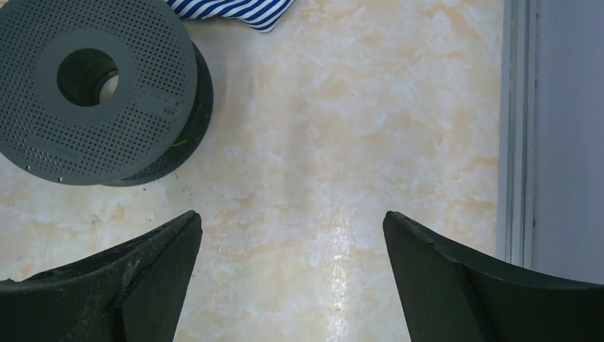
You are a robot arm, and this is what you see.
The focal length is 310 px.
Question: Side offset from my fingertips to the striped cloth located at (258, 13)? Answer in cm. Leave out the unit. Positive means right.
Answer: -4

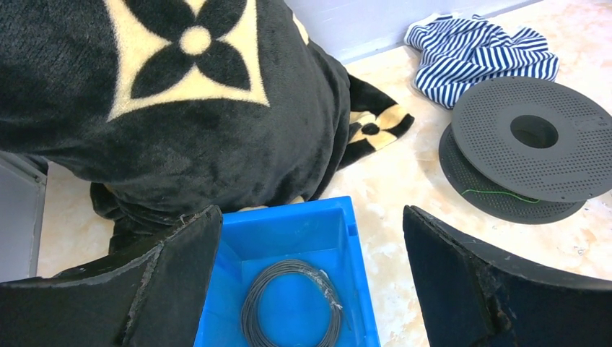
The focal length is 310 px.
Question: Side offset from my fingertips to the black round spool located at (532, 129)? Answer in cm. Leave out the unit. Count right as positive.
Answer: 30

